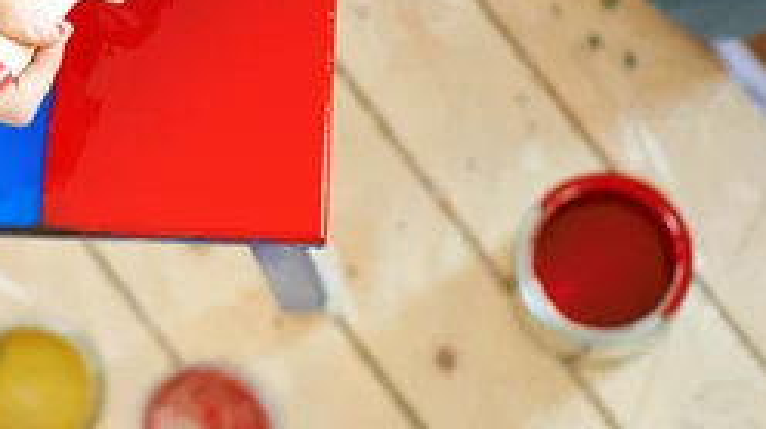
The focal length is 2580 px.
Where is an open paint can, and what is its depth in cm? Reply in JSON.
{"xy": [603, 266], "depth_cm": 162.5}
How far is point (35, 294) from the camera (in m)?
1.69
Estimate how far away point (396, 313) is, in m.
1.67
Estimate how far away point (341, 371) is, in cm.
166.2
